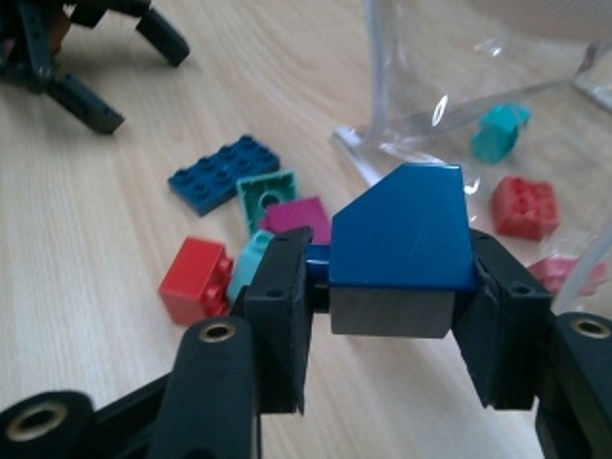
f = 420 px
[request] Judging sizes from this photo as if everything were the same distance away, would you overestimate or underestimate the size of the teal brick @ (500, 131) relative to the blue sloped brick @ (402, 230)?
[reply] Underestimate
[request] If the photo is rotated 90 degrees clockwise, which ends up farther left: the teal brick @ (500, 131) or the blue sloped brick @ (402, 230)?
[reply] The blue sloped brick
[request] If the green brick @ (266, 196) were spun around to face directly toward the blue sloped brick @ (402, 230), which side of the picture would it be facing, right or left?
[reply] Right
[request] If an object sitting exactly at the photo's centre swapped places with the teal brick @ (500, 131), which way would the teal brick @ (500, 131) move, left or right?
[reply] Left
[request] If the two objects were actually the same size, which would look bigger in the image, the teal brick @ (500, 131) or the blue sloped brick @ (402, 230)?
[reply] The blue sloped brick
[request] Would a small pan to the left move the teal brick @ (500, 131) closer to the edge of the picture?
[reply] Yes
